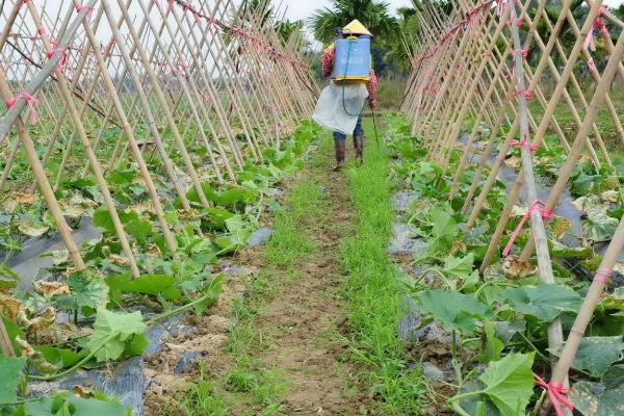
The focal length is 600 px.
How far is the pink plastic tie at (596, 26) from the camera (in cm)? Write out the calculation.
Edges: (603, 7), (585, 48)
Real span ≈ 23.1 cm
Span in pixels = √((603 − 585)² + (48 − 7)²) = 45 px
Distance from the camera = focal length × real span ÷ span in pixels = 600 × 23.1 ÷ 45 = 308.0 cm
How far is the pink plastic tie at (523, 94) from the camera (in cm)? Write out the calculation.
Edges: (512, 92), (532, 95)
Real span ≈ 11.5 cm
Span in pixels = √((532 − 512)² + (95 − 92)²) = 20 px
Distance from the camera = focal length × real span ÷ span in pixels = 600 × 11.5 ÷ 20 = 345.0 cm
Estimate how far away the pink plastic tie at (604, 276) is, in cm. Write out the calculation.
Edges: (594, 276), (610, 276)
Real span ≈ 5.1 cm
Span in pixels = 610 − 594 = 16 px
Distance from the camera = focal length × real span ÷ span in pixels = 600 × 5.1 ÷ 16 = 191.2 cm
